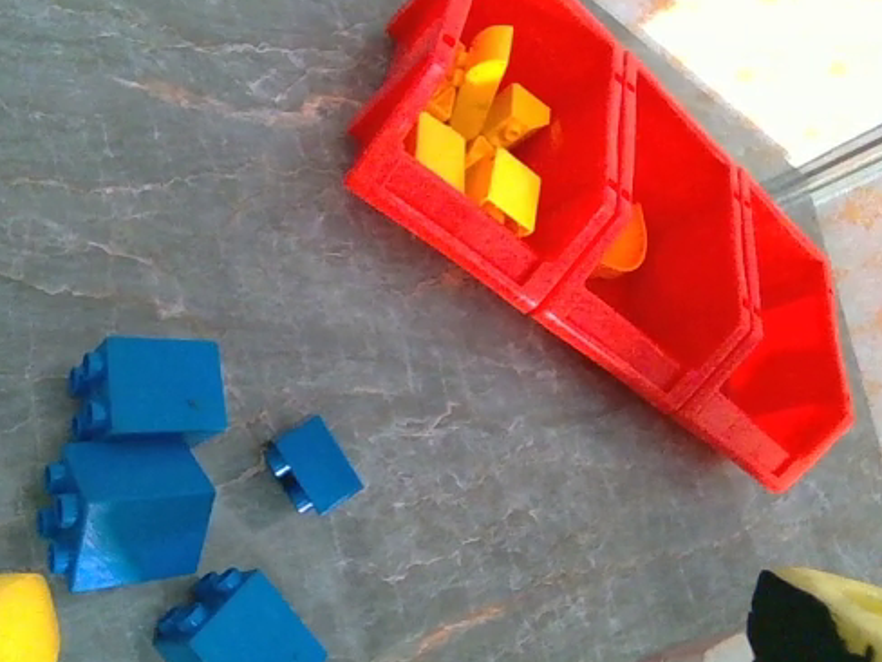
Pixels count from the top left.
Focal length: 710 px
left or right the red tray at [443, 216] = Right
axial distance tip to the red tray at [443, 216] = 25.9 centimetres
